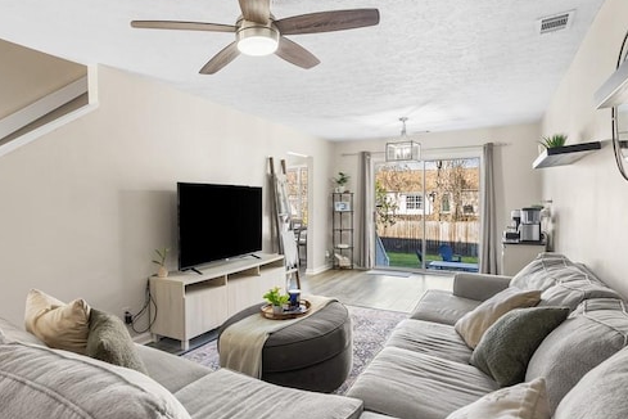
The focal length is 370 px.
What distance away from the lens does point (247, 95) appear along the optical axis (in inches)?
161

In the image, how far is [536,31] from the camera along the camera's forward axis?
2.82 m

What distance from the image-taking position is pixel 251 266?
4247mm

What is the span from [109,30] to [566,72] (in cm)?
391

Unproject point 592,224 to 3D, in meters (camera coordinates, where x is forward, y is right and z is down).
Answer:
(2.73, 1.90, 0.10)

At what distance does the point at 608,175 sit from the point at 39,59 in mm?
4930

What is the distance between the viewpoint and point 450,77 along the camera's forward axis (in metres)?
3.74

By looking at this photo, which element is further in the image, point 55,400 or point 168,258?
point 168,258

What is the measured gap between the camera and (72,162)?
2917mm

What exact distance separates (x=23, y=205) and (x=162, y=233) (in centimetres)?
128

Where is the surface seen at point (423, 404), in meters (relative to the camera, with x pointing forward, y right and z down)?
(1.57, 0.45, 0.81)

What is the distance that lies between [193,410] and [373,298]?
385cm

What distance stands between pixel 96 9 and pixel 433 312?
3.07 metres

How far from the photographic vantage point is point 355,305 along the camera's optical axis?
4720 mm

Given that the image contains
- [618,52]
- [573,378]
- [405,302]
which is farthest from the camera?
[405,302]

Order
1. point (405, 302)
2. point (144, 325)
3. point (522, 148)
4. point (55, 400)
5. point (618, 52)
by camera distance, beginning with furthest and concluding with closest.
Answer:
point (522, 148)
point (405, 302)
point (144, 325)
point (618, 52)
point (55, 400)

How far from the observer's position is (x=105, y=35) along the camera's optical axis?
253 centimetres

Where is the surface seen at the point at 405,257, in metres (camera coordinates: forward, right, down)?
(7.13, 1.68, 0.91)

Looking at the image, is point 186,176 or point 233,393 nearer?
point 233,393

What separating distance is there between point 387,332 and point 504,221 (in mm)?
3540

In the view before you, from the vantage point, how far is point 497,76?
3.76 m

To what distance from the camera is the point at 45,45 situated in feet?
8.77

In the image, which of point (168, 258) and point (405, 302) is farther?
point (405, 302)
